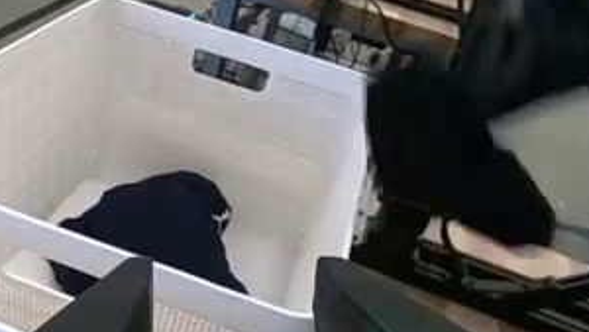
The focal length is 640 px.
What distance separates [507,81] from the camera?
413 mm

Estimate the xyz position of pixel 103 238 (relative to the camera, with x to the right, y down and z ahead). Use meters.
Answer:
(-0.188, 0.071, 0.604)

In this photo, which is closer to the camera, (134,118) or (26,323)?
(26,323)

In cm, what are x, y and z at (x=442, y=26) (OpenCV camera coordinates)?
(35.3, -34.2, 165.3)

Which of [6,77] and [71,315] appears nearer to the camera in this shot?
[71,315]

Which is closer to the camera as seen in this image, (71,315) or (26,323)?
(71,315)

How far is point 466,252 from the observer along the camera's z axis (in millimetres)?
812

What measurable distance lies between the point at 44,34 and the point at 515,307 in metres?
0.570

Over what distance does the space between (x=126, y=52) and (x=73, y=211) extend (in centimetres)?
17.9

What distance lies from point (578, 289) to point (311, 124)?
33.3cm

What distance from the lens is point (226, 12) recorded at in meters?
1.791

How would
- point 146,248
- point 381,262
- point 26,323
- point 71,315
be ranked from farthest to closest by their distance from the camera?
point 381,262 > point 146,248 > point 26,323 > point 71,315

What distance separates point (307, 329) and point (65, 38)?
0.378 meters

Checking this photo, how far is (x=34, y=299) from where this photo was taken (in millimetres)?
372

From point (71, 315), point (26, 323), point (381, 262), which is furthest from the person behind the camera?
point (381, 262)

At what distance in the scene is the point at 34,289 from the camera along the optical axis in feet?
1.197

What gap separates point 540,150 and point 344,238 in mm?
3060

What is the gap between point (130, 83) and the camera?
671 millimetres

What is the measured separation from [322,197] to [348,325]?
599 millimetres

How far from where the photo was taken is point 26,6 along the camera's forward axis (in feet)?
10.219

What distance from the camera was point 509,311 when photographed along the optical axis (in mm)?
744

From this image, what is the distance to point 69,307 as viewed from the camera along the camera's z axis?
77 millimetres

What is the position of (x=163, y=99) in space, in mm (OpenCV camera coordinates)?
(-141, -72, 674)
